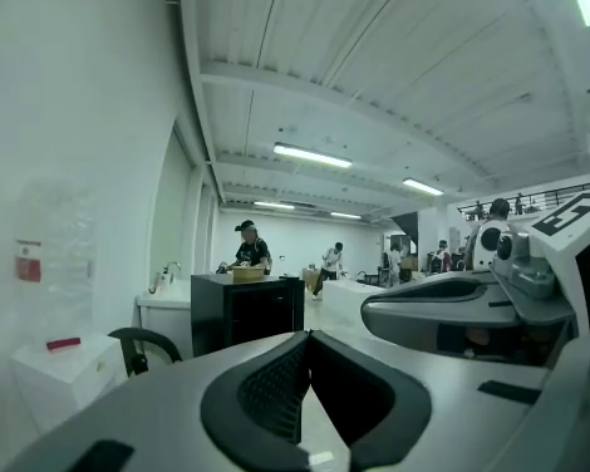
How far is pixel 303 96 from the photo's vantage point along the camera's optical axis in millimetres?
1619

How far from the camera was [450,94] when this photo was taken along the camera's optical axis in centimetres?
138.7

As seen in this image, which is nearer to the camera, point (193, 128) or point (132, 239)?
point (132, 239)

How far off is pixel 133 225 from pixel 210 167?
2.861 metres

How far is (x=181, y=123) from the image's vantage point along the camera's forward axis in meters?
1.792

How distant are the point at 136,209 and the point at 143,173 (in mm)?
269

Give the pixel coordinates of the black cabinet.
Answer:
(249,308)

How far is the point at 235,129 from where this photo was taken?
2.518m

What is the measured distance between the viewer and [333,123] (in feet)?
7.469

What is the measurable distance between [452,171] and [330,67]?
3.116 meters

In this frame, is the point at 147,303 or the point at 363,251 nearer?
the point at 147,303

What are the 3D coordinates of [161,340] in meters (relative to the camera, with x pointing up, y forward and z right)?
(-0.705, 1.040, -0.916)

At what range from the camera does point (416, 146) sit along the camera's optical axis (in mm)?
2453

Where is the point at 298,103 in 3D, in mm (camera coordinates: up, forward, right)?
(1554, 1968, 26)

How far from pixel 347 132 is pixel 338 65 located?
1.087 m

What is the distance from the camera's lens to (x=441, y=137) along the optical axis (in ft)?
6.927

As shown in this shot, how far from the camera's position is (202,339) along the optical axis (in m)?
0.748

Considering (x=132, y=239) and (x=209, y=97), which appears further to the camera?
(x=209, y=97)
